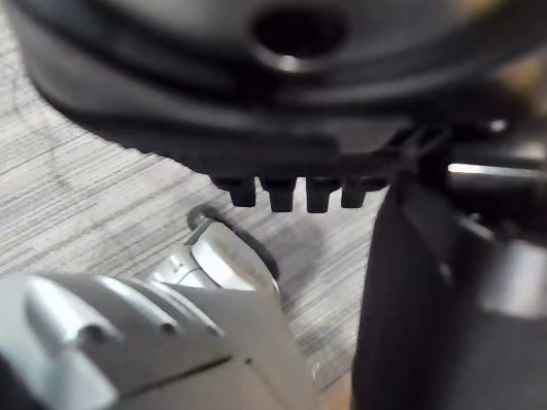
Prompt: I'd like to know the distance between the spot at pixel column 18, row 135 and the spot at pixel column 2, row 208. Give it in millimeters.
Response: roughly 127 millimeters

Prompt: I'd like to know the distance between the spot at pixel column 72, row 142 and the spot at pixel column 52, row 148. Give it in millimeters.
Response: roughly 35 millimeters

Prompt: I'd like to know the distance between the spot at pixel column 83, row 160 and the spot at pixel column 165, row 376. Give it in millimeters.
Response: roughly 578 millimeters

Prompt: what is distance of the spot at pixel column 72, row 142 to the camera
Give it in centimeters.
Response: Roughly 57.2 centimeters.

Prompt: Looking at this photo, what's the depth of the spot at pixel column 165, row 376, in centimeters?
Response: Approximately 9.1 centimeters.

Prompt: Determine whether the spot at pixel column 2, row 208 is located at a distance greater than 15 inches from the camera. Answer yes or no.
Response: Yes

